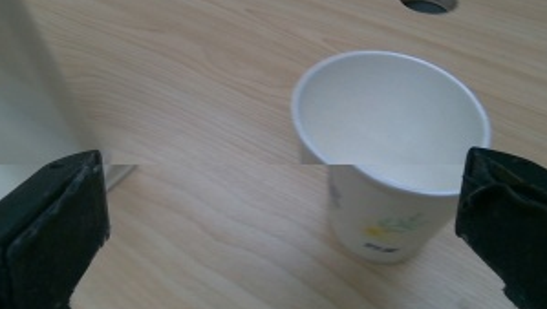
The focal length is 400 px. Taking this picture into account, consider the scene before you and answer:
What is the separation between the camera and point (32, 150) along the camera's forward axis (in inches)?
8.85

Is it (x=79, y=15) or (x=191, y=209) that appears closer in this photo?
(x=191, y=209)

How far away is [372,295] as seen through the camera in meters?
0.193

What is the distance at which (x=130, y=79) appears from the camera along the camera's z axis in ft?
0.926

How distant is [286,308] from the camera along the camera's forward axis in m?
0.189

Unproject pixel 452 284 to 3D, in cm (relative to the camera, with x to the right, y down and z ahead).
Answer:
(8.5, 6.2, 19.7)

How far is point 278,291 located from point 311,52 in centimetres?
18.2

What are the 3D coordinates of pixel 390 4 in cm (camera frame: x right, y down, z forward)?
(10.0, -12.9, 34.2)

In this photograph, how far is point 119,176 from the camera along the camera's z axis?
232 millimetres

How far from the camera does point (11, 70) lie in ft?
0.593

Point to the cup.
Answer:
(392,154)

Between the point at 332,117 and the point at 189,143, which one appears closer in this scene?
the point at 332,117

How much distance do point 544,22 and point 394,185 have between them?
28.8cm

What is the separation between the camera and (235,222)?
215 mm

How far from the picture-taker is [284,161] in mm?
240

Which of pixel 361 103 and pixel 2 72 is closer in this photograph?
pixel 361 103

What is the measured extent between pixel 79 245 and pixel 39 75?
0.132 meters

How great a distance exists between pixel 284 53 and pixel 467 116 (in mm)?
175
